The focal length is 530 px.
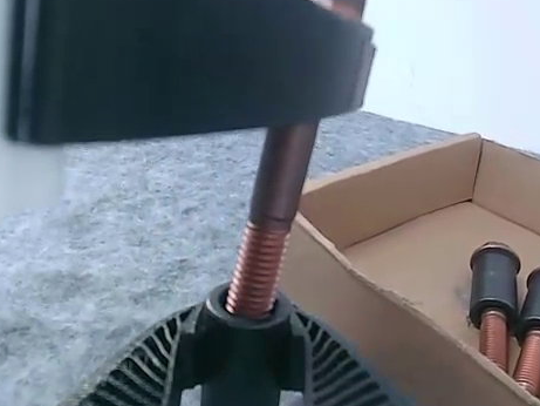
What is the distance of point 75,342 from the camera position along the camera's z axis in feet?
0.630

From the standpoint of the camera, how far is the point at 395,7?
410 mm

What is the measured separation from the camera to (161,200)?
290mm

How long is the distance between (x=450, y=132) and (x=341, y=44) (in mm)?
372

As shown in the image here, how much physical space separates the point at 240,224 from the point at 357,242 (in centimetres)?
6.1

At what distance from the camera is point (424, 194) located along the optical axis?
278 mm

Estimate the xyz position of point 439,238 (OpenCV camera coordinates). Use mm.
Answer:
(87, 18, 270)

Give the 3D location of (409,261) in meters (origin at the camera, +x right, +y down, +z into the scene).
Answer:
(0.066, 0.028, 0.250)

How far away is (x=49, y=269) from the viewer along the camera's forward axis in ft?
0.750

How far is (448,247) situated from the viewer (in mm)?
264

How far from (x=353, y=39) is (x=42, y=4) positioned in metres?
0.052

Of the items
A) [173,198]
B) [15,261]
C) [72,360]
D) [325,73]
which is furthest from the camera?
[173,198]

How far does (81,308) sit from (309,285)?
0.090 metres

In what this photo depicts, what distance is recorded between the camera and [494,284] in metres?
0.212

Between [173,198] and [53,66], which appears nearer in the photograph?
[53,66]

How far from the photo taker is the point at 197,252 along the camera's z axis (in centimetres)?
24.7

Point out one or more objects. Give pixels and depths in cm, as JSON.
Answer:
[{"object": "black sleeve", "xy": [239, 377], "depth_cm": 11.2}]

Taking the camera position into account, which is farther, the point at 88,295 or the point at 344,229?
the point at 344,229
